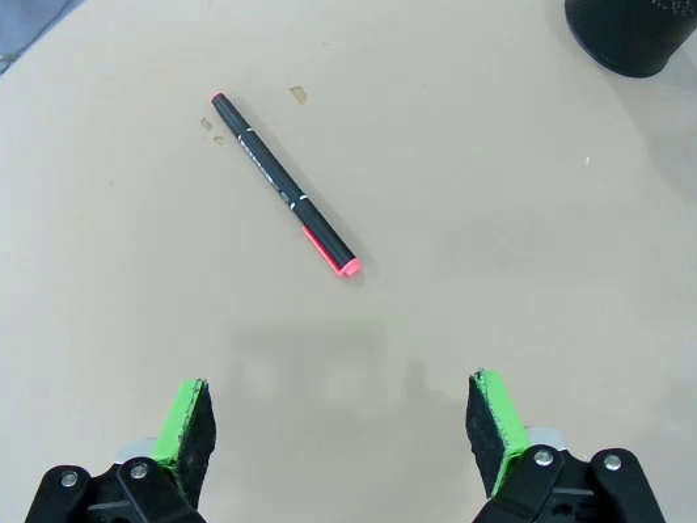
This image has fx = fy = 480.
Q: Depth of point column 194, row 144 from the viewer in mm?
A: Roughly 267 millimeters
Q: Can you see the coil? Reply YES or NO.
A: NO
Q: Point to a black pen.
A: column 284, row 186
